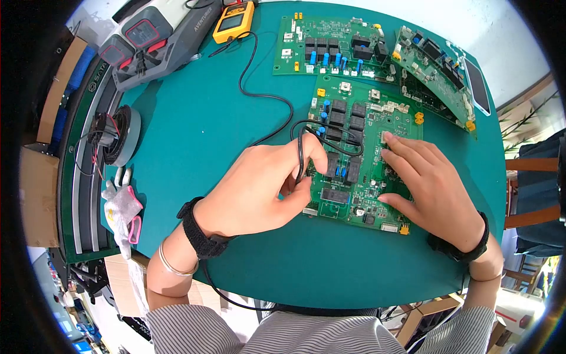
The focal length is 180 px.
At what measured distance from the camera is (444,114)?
0.713ft

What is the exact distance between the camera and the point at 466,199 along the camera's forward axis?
13.6 centimetres

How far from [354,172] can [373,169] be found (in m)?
0.044

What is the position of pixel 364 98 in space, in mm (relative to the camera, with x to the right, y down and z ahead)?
(100, -118, 230)

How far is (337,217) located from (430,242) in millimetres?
146

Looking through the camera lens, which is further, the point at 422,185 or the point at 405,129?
the point at 405,129

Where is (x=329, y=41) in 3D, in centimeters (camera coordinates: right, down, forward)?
(5.5, -22.6, 23.0)

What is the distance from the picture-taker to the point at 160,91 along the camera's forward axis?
0.874ft

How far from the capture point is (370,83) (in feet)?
0.772

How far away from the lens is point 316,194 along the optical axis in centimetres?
21.6

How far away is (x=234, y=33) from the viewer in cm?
23.8

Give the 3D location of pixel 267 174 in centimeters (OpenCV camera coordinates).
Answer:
(-2.2, -0.4, 13.8)

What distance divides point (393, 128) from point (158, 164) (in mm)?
378

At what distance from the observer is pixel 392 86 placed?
0.233 meters

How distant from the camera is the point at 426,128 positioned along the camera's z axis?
0.217 metres

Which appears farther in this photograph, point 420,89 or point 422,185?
point 420,89

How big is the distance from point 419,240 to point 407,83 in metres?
0.246

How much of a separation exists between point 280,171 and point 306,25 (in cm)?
30.8

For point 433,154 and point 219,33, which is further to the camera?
point 219,33

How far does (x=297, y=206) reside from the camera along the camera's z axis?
6.43 inches

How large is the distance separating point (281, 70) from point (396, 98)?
0.184 metres
